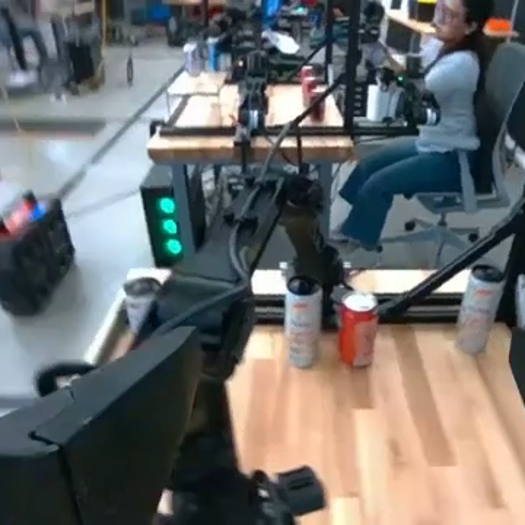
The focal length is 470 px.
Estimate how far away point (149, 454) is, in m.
0.081
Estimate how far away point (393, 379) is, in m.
0.789
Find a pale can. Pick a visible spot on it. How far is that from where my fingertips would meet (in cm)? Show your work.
Where the fingertips would meet: pixel (360, 349), depth ≈ 11.0 cm
Pale can: pixel (305, 290), depth ≈ 74.2 cm
Forward = object depth - fingertip depth = 74.2 - 11.0 = 63.2 cm
Right of the fingertips ≈ -2.7 cm
Down from the fingertips ≈ 1.9 cm
Straight-line distance = √(forward² + right² + down²) = √(63.2² + (-2.7)² + 1.9²) = 63.3 cm
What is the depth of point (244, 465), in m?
0.649
